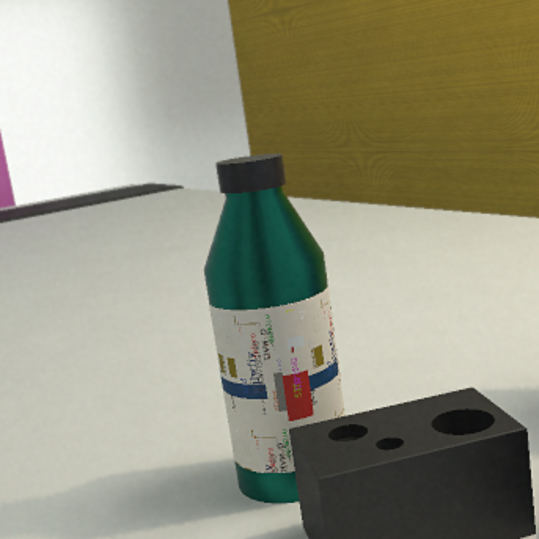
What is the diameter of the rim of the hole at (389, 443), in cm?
1
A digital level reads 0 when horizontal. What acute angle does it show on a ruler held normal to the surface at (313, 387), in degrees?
0
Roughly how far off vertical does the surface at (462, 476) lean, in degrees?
0
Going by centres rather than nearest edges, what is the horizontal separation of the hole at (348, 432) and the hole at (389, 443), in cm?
2
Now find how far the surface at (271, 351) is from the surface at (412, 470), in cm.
9
